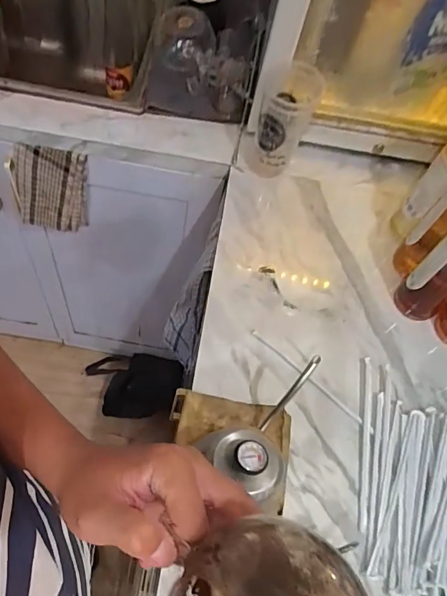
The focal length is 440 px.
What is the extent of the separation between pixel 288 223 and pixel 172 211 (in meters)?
0.24

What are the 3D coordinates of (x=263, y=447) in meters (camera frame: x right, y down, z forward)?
(0.041, 0.162, 0.455)

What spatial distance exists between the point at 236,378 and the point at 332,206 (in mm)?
342

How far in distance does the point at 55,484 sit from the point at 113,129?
0.74 meters

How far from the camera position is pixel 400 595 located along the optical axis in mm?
511

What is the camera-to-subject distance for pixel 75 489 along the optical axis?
9.25 inches

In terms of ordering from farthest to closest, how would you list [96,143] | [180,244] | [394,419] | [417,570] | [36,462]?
[180,244] > [96,143] > [394,419] > [417,570] > [36,462]

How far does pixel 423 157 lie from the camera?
0.90 metres

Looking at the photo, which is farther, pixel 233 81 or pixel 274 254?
pixel 233 81

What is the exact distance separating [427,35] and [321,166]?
198 millimetres

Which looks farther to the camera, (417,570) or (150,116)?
(150,116)

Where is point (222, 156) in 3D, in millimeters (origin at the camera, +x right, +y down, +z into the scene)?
(-18, -210, 868)

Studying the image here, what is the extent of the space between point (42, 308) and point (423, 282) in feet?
3.49

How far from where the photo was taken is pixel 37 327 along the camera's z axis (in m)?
1.43

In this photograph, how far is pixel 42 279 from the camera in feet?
4.14

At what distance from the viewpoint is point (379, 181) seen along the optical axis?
0.91 metres

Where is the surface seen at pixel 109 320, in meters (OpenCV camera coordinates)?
(-0.351, 0.084, 1.327)

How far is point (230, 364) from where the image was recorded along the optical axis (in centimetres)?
66.5

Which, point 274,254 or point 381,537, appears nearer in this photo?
point 381,537

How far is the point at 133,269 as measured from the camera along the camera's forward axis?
1.13 meters

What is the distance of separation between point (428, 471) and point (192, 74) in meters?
0.75

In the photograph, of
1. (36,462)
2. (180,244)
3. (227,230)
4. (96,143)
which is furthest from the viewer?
(180,244)

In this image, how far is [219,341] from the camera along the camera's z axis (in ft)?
2.26
